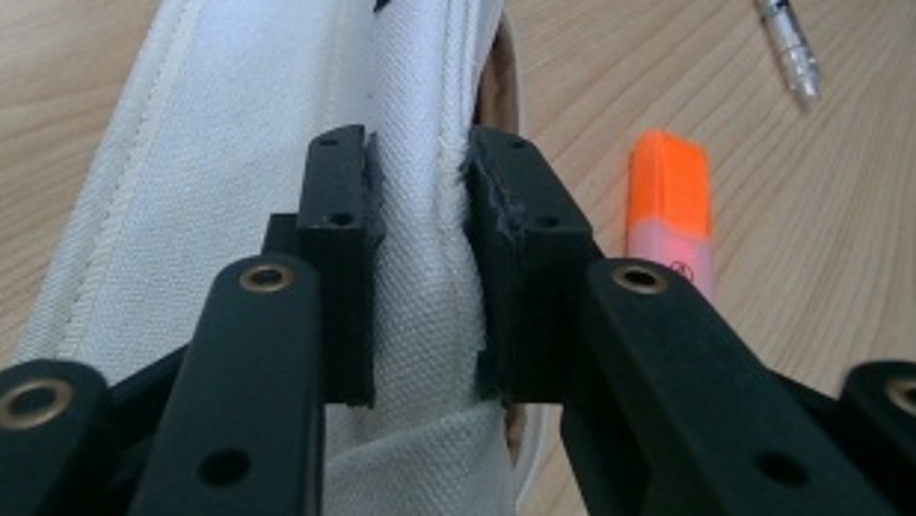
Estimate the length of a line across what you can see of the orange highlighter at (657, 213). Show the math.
Real size ≈ 2.5 cm
Opposite edges: (626, 213), (709, 213)
Size in pixels = 709 - 626 = 83 px
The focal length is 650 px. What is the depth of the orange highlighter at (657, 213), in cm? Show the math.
Depth = focal length * real size / size in pixels = 650 * 2.5 / 83 = 19.6 cm
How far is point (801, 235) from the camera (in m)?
0.225
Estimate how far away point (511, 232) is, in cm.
8.5
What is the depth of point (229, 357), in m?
0.063
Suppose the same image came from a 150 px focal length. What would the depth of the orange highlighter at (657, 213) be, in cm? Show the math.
Depth = focal length * real size / size in pixels = 150 * 2.5 / 83 = 4.5 cm
